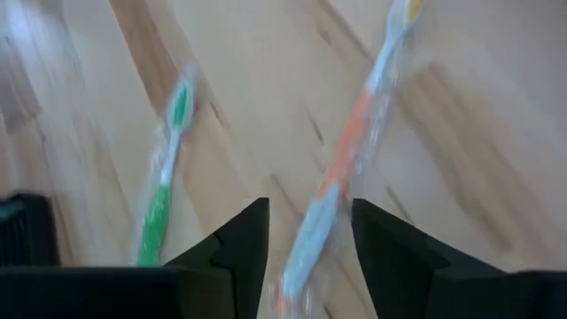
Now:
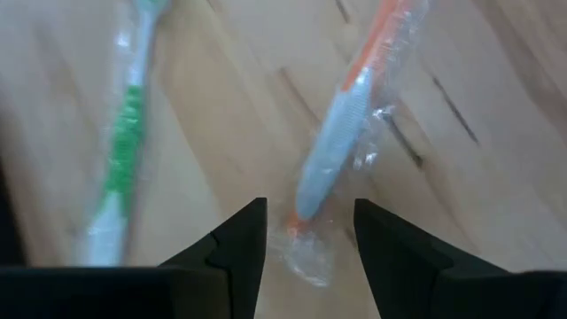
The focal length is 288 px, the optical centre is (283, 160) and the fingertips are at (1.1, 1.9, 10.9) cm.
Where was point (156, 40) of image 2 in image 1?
[180, 151]
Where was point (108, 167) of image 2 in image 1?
[139, 249]
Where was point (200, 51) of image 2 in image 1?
[213, 160]
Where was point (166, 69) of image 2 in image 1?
[186, 174]
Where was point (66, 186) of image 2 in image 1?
[105, 255]
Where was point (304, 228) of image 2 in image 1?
[289, 307]
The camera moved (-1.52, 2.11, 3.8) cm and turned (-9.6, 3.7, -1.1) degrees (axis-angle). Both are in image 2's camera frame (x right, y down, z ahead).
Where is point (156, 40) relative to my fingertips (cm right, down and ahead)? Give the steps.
Match in image 1: (180, 151)
Lens distortion: small
Corrected for the turn = (180, 151) rotated by (9.6, -3.7, 1.1) degrees = (157, 99)
Shift in y = 99 - 40 = 59 px
Pixels from centre = 99 - 160 = -61 px
Depth = (focal length * move down - pixels from centre * move ahead) / shift = (288 * 2.11 - (-61) * 3.8) / 59 = (607.68 - (-231.8)) / 59 = 839.48 / 59 = 14.2 cm
Right of the camera = (x - centre x) * depth / focal length = (156 - 283) * 14.2 / 288 = -6.3 cm
Down from the camera = (y - centre y) * depth / focal length = (40 - 160) * 14.2 / 288 = -5.9 cm
From the fingertips = (right, down, depth) - fingertips = (-6.3, -5.9, 14.2) - (1.1, 1.9, 10.9) = (-7.4, -7.8, 3.3) cm
Would the fingertips close on that exact spot? no
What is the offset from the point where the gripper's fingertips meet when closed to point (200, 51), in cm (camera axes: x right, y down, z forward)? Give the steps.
Match in image 1: (213, 160)
Lens distortion: small
Corrected for the turn = (213, 160) rotated by (9.6, -3.7, 1.1) degrees = (192, 109)
Shift in y = 109 - 51 = 58 px
Pixels from centre = 109 - 160 = -51 px
Depth = (focal length * move down - pixels from centre * move ahead) / shift = (288 * 2.11 - (-51) * 3.8) / 58 = (607.68 - (-193.8)) / 58 = 801.48 / 58 = 13.8 cm
Right of the camera = (x - centre x) * depth / focal length = (200 - 283) * 13.8 / 288 = -4.0 cm
Down from the camera = (y - centre y) * depth / focal length = (51 - 160) * 13.8 / 288 = -5.2 cm
From the fingertips = (right, down, depth) - fingertips = (-4.0, -5.2, 13.8) - (1.1, 1.9, 10.9) = (-5.1, -7.1, 2.9) cm
Would the fingertips close on that exact spot? no
